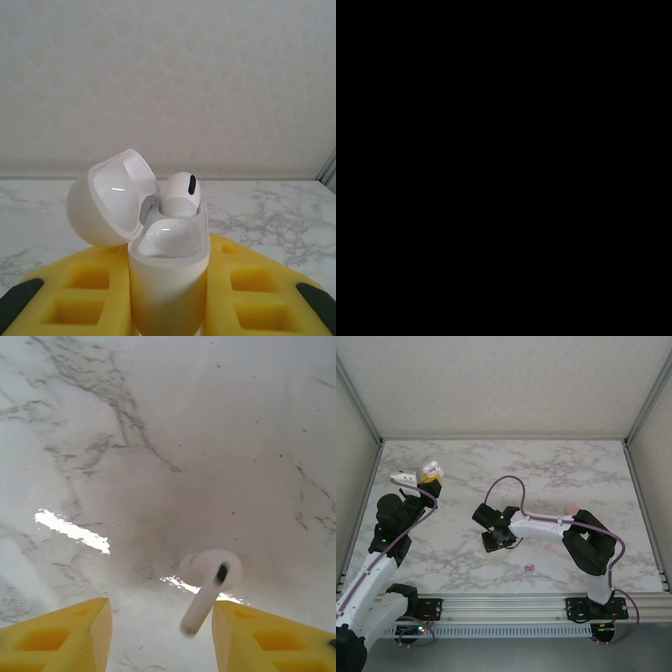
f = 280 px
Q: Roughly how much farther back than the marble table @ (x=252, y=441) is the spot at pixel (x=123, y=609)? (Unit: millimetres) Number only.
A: 21
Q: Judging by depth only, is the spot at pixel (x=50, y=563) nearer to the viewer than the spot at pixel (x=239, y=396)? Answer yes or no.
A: no
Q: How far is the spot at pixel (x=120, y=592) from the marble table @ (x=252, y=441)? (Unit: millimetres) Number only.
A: 80
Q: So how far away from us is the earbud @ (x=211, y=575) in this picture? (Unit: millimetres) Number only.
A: 111
